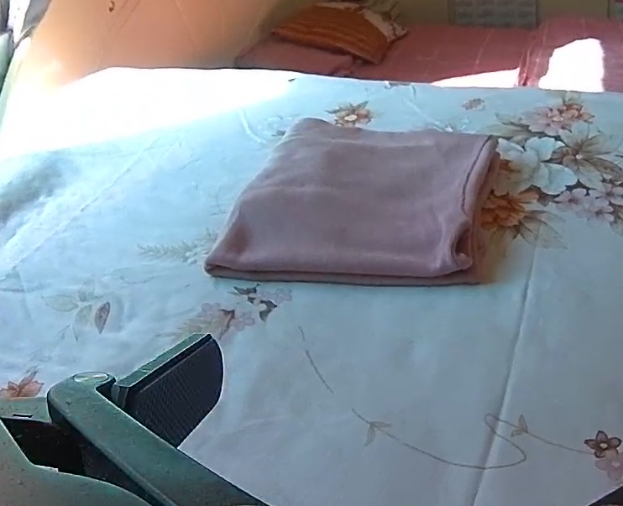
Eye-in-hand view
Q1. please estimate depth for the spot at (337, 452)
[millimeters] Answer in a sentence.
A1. From the viewpoint of this photo, the spot at (337, 452) is 403mm away.

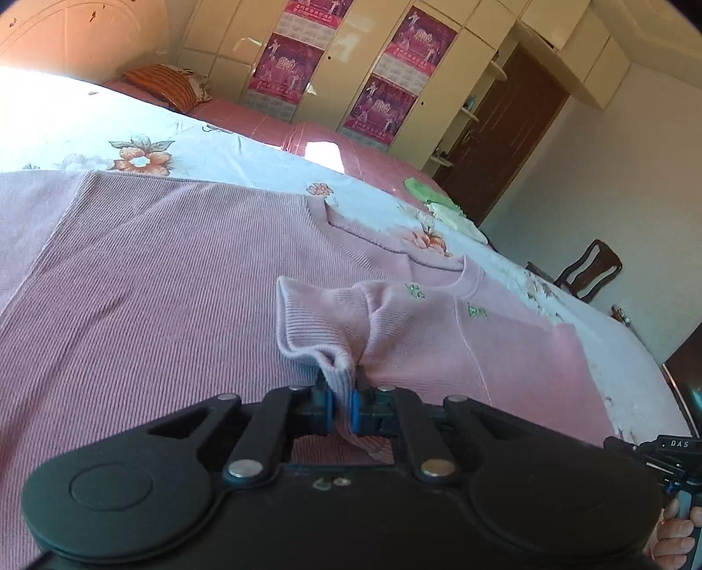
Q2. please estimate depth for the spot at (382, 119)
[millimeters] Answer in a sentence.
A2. From the viewpoint of this photo, the spot at (382, 119) is 2168mm away.

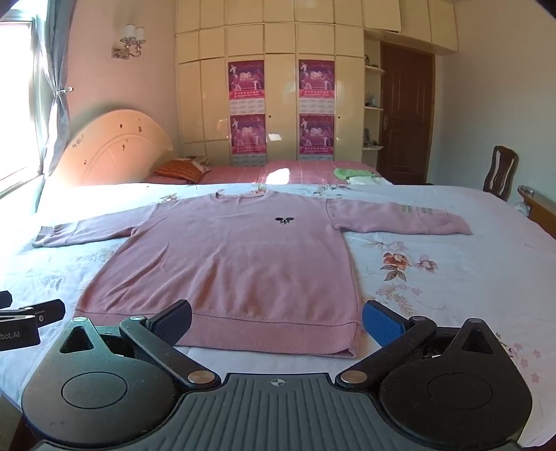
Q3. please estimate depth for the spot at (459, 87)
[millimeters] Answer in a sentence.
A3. From the viewpoint of this photo, the spot at (459, 87) is 2201mm away.

